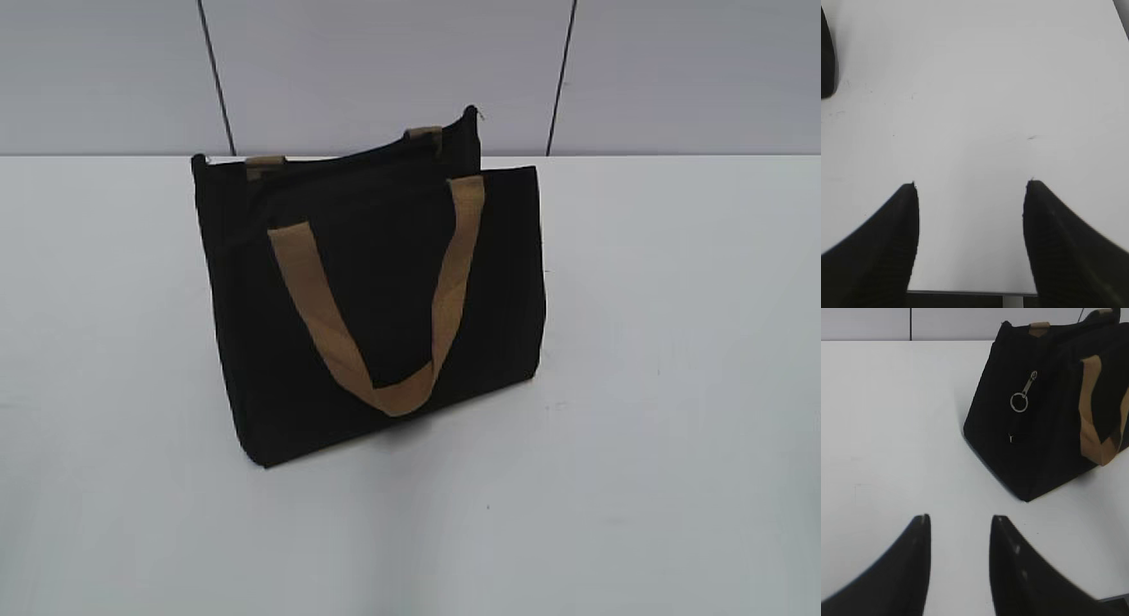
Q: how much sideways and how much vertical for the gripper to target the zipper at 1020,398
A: 6.9 centimetres right and 0.6 centimetres up
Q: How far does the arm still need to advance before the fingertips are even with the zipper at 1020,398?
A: 25.2 centimetres
